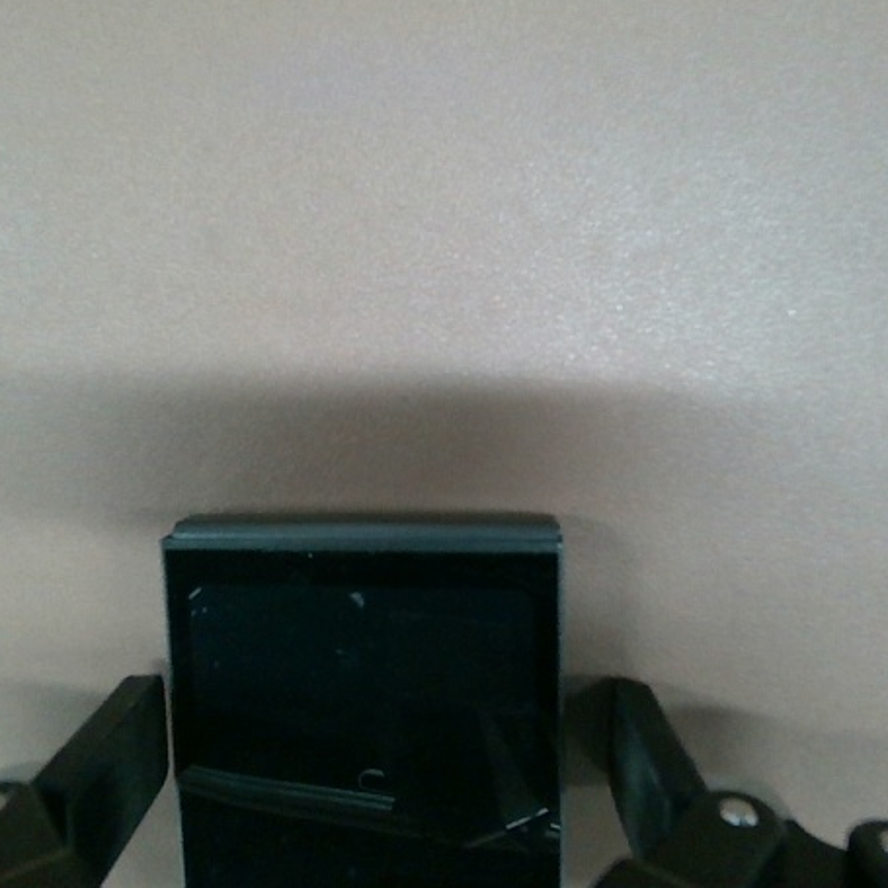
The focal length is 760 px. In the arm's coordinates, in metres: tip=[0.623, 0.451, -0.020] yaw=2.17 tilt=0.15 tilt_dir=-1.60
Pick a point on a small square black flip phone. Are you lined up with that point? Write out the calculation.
Small square black flip phone: at (363, 703)
Spot straight below the gripper: (394, 697)
Gap right in the picture ≈ 0.000 m
Gap up in the picture ≈ 0.011 m
Picture right, in the arm's axes = (cos(yaw), sin(yaw)) = (cos(2.17), sin(2.17)) = (-0.564, 0.826)
Picture up, in the arm's axes = (-sin(yaw), cos(yaw)) = (-0.826, -0.564)
Move = gap right × picture right + gap up × picture up = 0.000 × (-0.564, 0.826) + 0.011 × (-0.826, -0.564) = (-0.009, -0.006) m
Target = tip + move = (0.623, 0.451) + (-0.009, -0.006) = (0.614, 0.445) m
Length of the move = √((-0.009)² + (-0.006)²) = 0.011 m
Lined up (within 0.02 m)? 0.011 < 0.02, so yes
